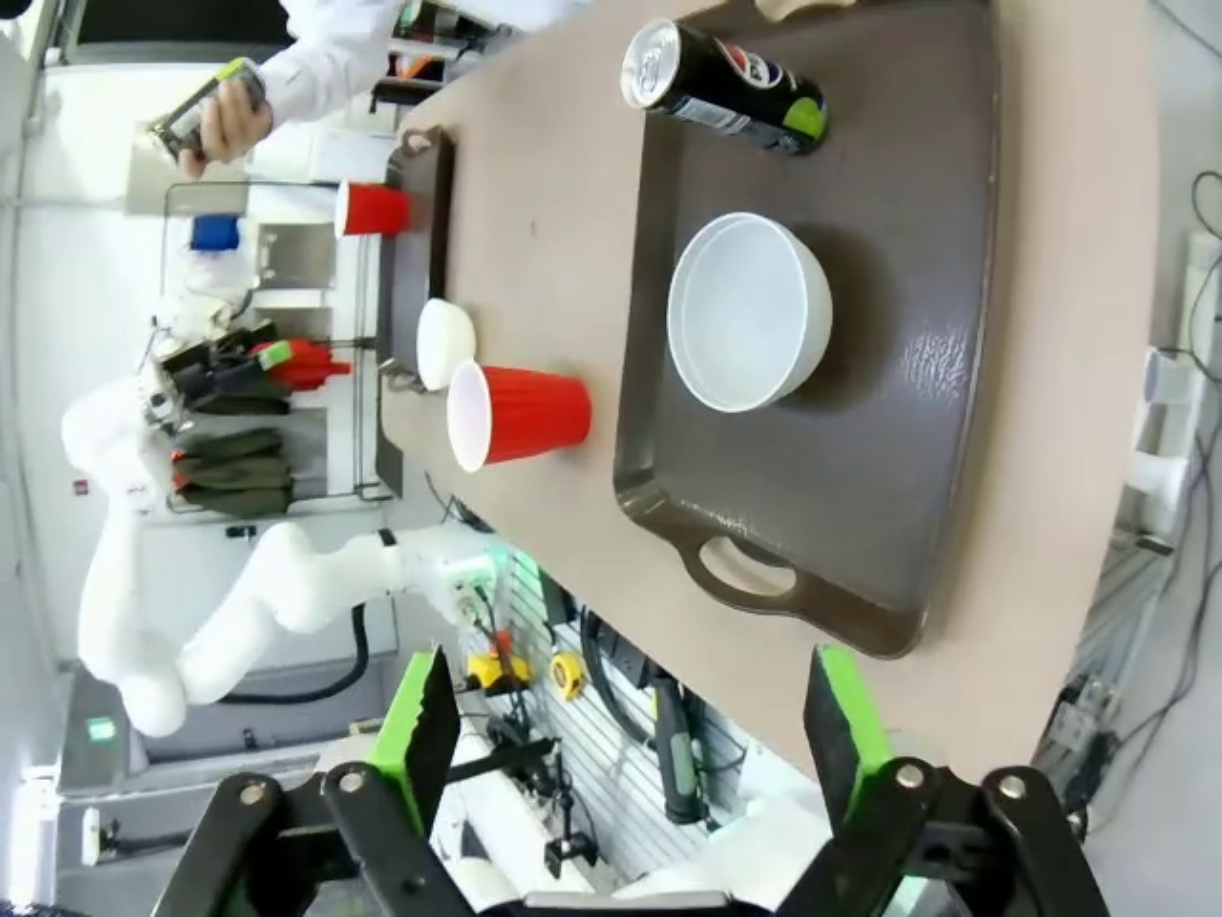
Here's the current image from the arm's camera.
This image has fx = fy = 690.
<question>How long is the red cup at column 506, row 415? I need it in centimeters. Answer in a sentence.</question>
<answer>From one end to the other, the red cup at column 506, row 415 is roughly 13.4 cm.</answer>
<question>Give the depth of the bowl at column 749, row 306 relative to the camera. I need it in centimeters. Answer in a sentence.</question>
<answer>Seen from the camera, the bowl at column 749, row 306 lies at a depth of 42.4 cm.</answer>
<question>Distance, the red cup at column 506, row 415 to the tray at column 833, row 482? I need it in centimeters. Answer in a sentence.</question>
<answer>From the red cup at column 506, row 415 to the tray at column 833, row 482 it is 28.3 cm.</answer>
<question>What's the minimum gripper opening that fits around the red cup at column 506, row 415? I need it in centimeters. Answer in a sentence.</question>
<answer>Side to side, the width of the red cup at column 506, row 415 is about 7.6 cm.</answer>
